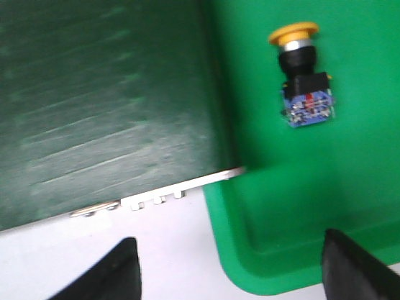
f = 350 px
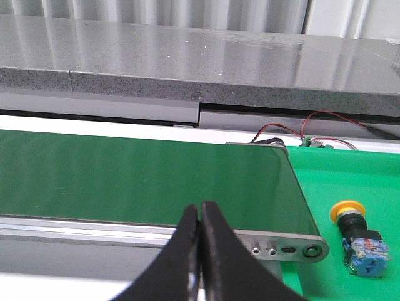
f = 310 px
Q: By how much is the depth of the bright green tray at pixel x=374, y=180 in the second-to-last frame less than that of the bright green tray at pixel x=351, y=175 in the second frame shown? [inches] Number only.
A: 5.4
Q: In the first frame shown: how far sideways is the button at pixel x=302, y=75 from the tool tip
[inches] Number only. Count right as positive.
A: 2.2
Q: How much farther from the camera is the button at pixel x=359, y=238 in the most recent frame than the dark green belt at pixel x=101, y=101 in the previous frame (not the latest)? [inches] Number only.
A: 2.8
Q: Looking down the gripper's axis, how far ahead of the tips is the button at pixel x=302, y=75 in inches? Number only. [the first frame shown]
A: 7.2
